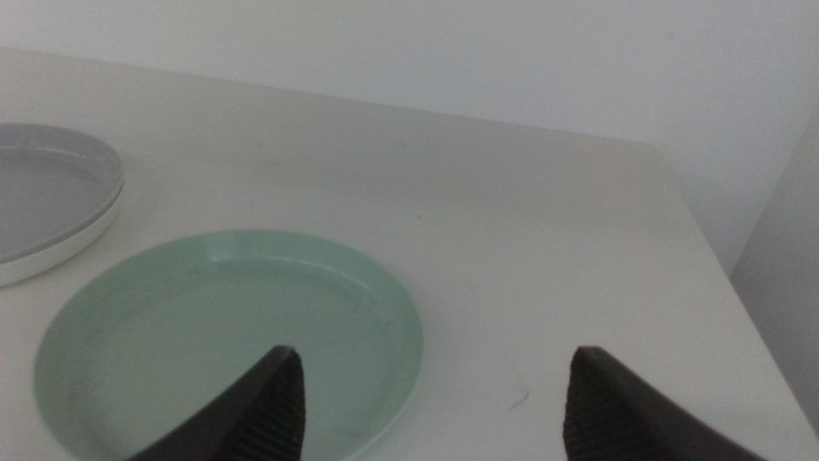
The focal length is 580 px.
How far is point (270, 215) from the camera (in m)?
0.430
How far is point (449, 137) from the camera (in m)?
0.579
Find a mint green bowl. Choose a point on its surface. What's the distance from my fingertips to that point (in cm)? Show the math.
Where the fingertips would meet: pixel (441, 383), depth ≈ 11.9 cm
Mint green bowl: pixel (219, 339), depth ≈ 31.7 cm
Forward = object depth - fingertip depth = 31.7 - 11.9 = 19.8 cm
Right of the fingertips ≈ -11.0 cm
Down from the fingertips ≈ 2.9 cm
Total distance = sqrt(forward^2 + right^2 + down^2) = sqrt(19.8^2 + (-11.0)^2 + 2.9^2) = 22.8 cm
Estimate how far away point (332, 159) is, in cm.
51.2
